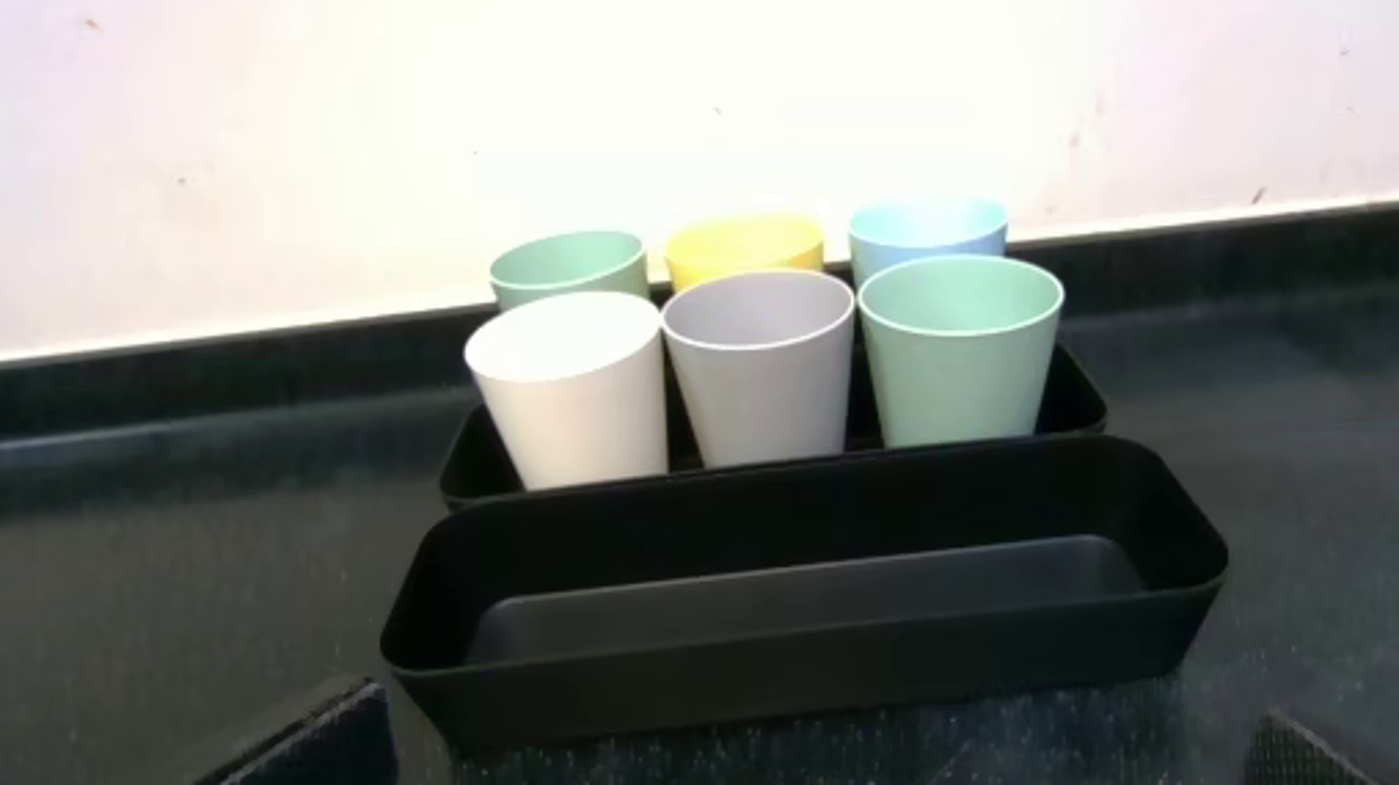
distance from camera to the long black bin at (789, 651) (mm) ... 277
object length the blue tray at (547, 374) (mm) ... no blue tray in this image
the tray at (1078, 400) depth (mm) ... 385
